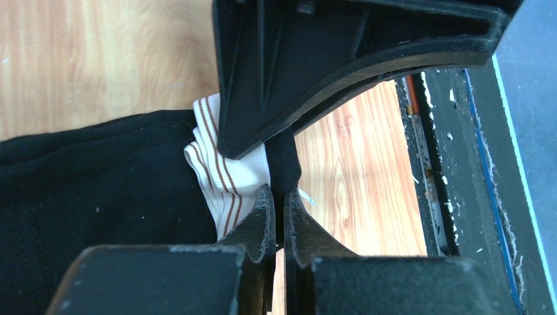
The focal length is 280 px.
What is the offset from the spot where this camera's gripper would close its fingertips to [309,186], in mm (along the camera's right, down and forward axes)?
(19, 0, 39)

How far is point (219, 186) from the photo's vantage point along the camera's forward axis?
144 millimetres

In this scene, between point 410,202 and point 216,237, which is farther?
point 410,202

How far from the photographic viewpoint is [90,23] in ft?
0.486

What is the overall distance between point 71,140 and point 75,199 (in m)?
0.028

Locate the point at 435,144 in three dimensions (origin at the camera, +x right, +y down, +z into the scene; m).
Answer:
(0.137, -0.015, 0.255)

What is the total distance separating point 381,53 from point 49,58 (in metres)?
0.154

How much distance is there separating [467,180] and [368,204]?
123mm

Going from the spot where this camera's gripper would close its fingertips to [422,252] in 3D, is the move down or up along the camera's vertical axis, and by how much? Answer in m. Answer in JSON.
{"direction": "down", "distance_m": 0.056}

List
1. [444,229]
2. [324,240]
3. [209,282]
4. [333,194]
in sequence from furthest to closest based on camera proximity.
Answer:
[444,229], [333,194], [324,240], [209,282]

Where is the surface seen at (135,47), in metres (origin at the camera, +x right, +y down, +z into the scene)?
(-0.082, -0.063, 0.156)

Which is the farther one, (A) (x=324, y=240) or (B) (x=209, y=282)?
(A) (x=324, y=240)

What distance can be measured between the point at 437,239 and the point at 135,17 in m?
0.280

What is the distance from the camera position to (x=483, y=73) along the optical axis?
29.9 cm

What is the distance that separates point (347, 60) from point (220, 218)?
0.099 meters

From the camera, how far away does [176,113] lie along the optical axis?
0.514 ft

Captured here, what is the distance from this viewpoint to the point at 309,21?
0.105 m

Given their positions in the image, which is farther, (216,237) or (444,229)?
(444,229)

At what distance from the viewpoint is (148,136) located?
14.6 centimetres

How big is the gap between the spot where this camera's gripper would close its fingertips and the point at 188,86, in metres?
0.083

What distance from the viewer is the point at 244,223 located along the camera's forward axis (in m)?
0.095

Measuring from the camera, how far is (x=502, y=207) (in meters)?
0.271

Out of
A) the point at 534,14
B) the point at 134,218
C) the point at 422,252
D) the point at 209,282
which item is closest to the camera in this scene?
the point at 209,282

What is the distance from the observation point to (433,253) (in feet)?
0.798

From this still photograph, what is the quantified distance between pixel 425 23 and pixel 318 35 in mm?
37

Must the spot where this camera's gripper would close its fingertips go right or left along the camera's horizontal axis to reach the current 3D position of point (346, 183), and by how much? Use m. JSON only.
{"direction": "right", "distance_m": 0.046}

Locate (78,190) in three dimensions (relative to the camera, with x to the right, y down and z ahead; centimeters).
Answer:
(-9.4, 1.4, 12.9)
